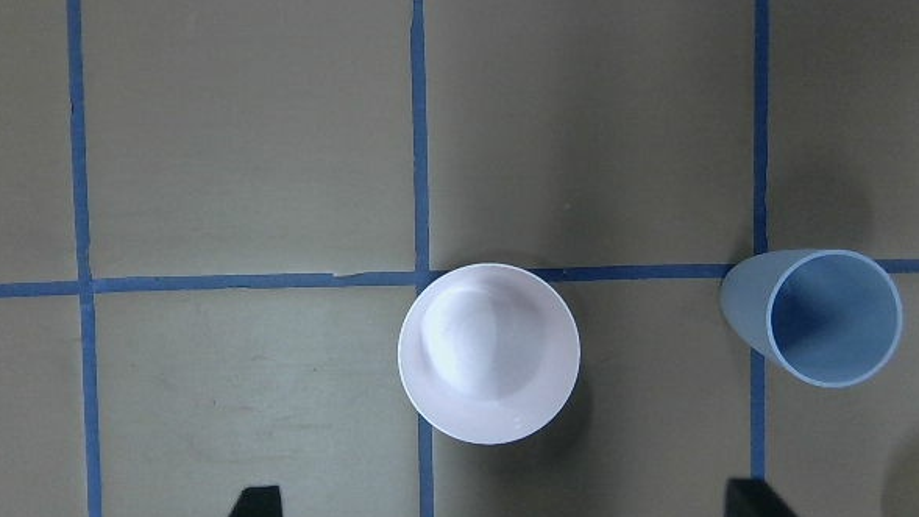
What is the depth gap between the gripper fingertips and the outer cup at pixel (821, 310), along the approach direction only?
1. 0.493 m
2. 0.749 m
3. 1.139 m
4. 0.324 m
4
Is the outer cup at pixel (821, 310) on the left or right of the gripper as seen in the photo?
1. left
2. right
2
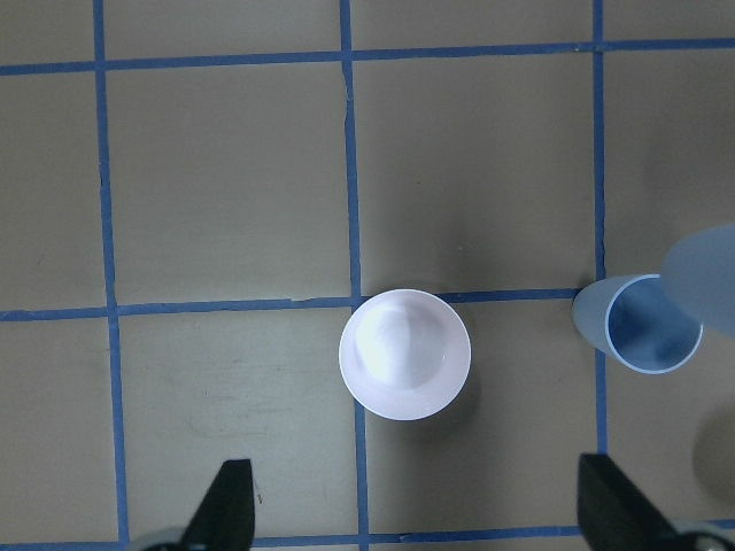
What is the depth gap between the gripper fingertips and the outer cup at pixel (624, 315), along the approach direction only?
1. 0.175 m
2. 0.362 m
2
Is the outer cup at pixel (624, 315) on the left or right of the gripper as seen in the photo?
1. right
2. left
1
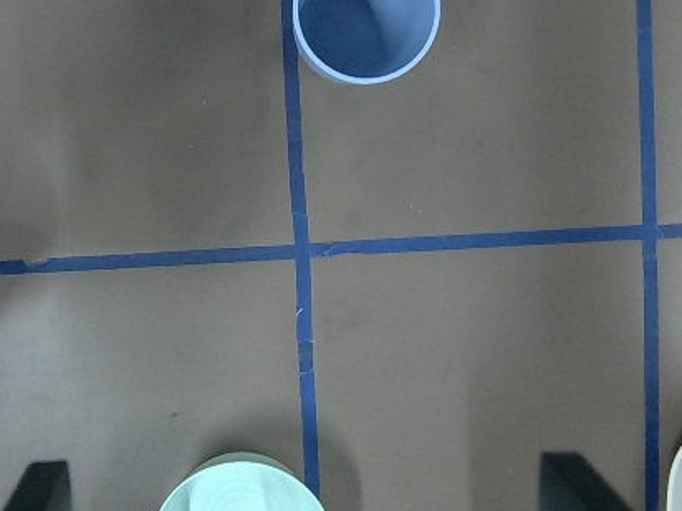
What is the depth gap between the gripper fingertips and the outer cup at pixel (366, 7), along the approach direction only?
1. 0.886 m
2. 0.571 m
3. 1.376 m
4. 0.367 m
4
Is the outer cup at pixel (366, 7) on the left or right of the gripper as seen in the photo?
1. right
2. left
1
